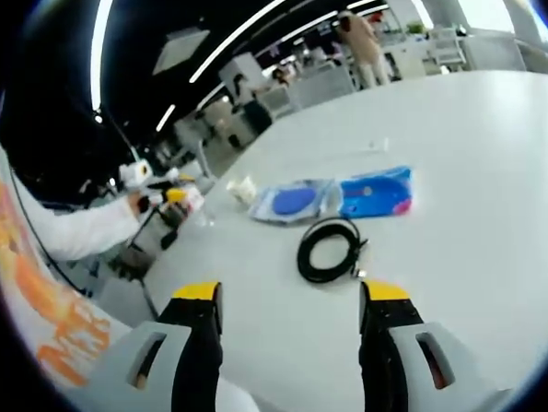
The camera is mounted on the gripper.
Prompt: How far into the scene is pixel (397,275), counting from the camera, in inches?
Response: It's about 8in away.

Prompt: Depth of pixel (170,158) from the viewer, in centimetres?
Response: Roughly 454cm.

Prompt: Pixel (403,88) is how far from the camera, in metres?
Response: 0.55m, roughly.

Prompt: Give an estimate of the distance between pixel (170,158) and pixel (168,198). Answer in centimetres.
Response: My estimate is 496cm.

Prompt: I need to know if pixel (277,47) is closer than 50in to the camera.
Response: No

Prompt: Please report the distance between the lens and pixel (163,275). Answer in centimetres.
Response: That's 54cm.

